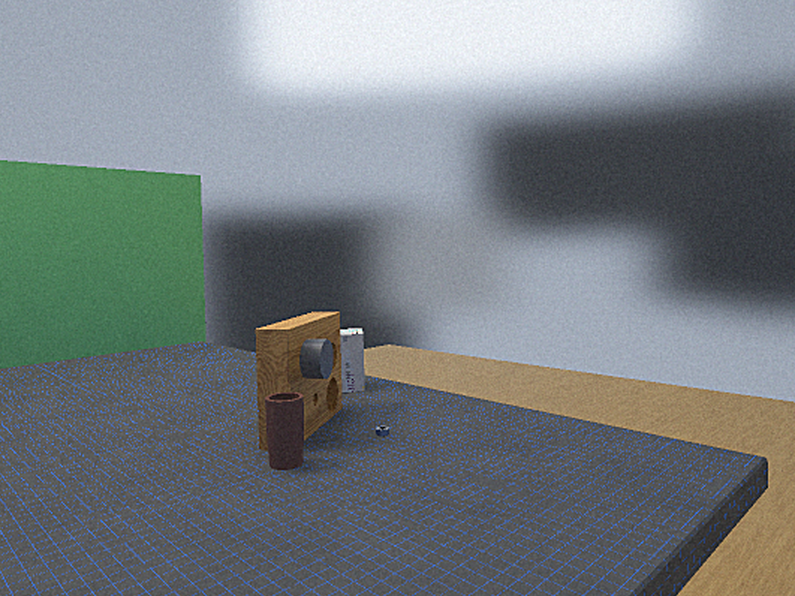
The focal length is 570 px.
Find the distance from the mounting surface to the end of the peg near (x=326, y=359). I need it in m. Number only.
0.023

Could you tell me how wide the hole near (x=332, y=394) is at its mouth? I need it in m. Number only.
0.041

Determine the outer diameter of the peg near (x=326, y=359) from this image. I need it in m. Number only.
0.042

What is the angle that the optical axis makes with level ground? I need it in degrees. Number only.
5

